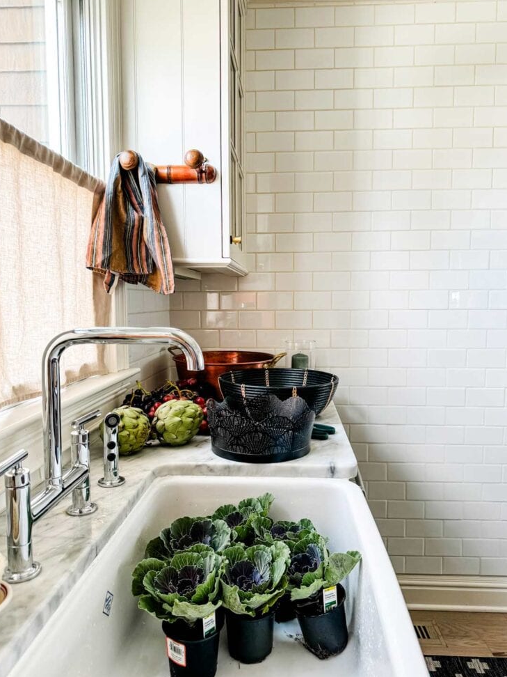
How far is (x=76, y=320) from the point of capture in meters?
1.23

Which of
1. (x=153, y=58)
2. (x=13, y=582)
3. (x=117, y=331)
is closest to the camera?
(x=13, y=582)

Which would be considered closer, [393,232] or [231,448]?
[231,448]

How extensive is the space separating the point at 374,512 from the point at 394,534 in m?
0.14

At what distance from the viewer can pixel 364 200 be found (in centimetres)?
210

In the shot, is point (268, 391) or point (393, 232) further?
point (393, 232)

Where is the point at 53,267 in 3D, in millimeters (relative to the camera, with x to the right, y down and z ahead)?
(-454, -162, 1118)

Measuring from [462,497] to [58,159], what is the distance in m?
2.05

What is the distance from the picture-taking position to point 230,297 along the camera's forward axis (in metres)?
2.18

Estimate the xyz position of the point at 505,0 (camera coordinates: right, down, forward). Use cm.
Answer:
(103, -138, 199)

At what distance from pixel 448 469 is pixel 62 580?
73.4 inches

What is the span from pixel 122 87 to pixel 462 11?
4.87 feet

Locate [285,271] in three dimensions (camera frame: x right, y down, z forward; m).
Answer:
(0.14, -0.29, 2.15)

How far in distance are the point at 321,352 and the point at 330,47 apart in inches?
50.7

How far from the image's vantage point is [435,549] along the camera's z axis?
7.13 feet

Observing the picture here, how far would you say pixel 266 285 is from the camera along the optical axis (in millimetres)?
2166

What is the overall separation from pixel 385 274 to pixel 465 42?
1000 millimetres

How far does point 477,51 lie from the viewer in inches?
79.3

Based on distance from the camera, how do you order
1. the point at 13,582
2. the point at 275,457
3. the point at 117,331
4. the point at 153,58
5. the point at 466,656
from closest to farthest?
1. the point at 13,582
2. the point at 117,331
3. the point at 275,457
4. the point at 153,58
5. the point at 466,656

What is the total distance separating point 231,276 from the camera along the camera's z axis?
2157 mm

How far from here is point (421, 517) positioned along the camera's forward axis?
218cm

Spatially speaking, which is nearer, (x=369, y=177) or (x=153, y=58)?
(x=153, y=58)

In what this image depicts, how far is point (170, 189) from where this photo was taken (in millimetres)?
1468
